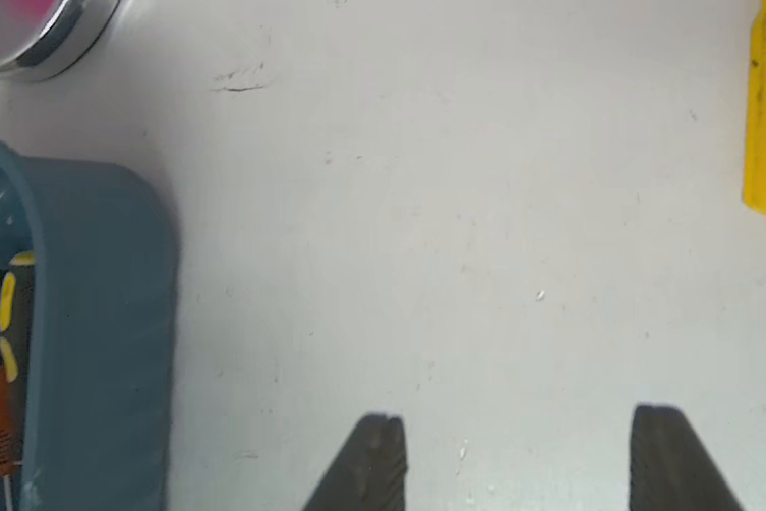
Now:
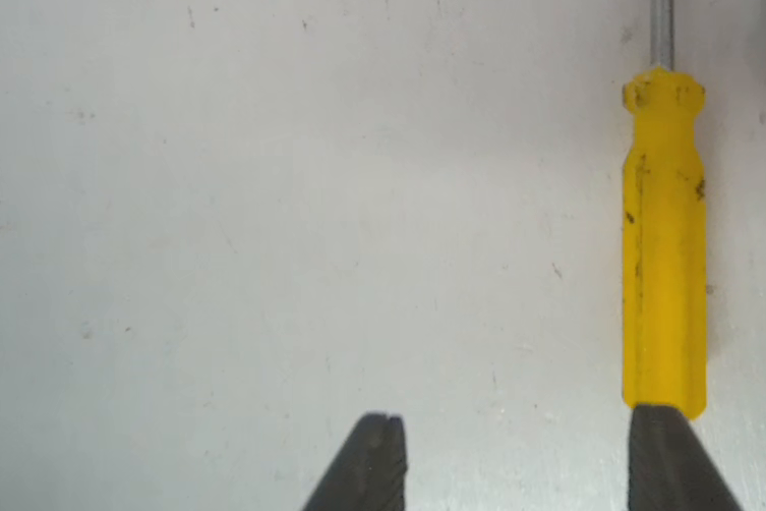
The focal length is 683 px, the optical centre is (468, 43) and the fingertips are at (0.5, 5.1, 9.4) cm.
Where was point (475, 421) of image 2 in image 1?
[621, 232]
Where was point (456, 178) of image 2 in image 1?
[616, 44]
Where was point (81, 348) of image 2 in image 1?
[323, 171]
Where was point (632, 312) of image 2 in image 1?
[753, 129]
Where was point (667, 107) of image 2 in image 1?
out of view
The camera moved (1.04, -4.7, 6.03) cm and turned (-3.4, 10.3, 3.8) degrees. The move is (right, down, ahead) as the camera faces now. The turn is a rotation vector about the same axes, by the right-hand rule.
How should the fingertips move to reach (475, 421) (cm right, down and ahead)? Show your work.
In image 1: (621, 232)
Lens distortion: small
Corrected for the turn = (621, 232) rotated by (3.4, -10.3, -3.8) degrees = (505, 179)
Parallax in y = 179 − 421 = -242 px
Pixels from centre = 179 − 43 = 136 px
Depth = (focal length × move down − pixels from centre × move ahead) ÷ parallax = (683 × (-4.7) − 136 × 6.03) ÷ (-242) = (-3210.1 − 820.08) ÷ (-242) = -4030.18 ÷ (-242) = 16.7 cm
Right of the camera ≈ 0.1 cm
Down from the camera ≈ 8.6 cm
Offset = (right, down, depth) − fingertips = (0.1, 8.6, 16.7) − (0.5, 5.1, 9.4) = (-0.4, 3.5, 7.3) cm
If I closed now, would that point be between the fingertips? no
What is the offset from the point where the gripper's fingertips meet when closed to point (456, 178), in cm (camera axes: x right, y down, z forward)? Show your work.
In image 1: (616, 44)
Lens distortion: small
Corrected for the turn = (616, 44) rotated by (3.4, -10.3, -3.8) degrees = (490, -2)
Parallax in y = -2 − 178 = -180 px
Pixels from centre = -2 − 43 = -45 px
Depth = (focal length × move down − pixels from centre × move ahead) ÷ parallax = (683 × (-4.7) − (-45) × 6.03) ÷ (-180) = (-3210.1 − (-271.35)) ÷ (-180) = -2938.75 ÷ (-180) = 16.3 cm
Right of the camera ≈ -0.3 cm
Down from the camera ≈ 3.0 cm
Offset = (right, down, depth) − fingertips = (-0.3, 3.0, 16.3) − (0.5, 5.1, 9.4) = (-0.8, -2.1, 6.9) cm
If I closed now, would that point be between the fingertips? no
